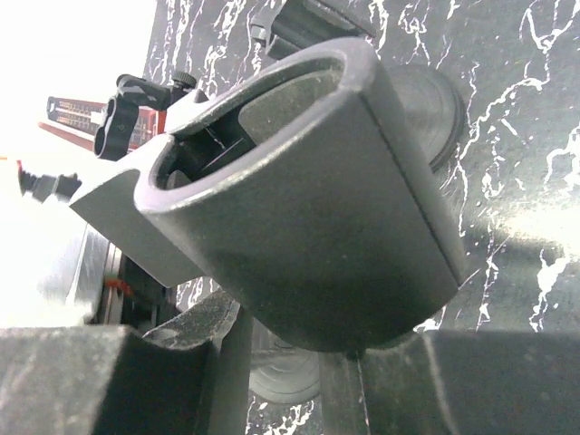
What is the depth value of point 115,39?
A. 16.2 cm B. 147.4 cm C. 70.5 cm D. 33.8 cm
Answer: C
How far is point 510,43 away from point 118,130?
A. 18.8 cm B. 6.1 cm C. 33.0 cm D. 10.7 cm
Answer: C
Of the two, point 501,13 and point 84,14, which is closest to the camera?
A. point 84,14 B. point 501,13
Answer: B
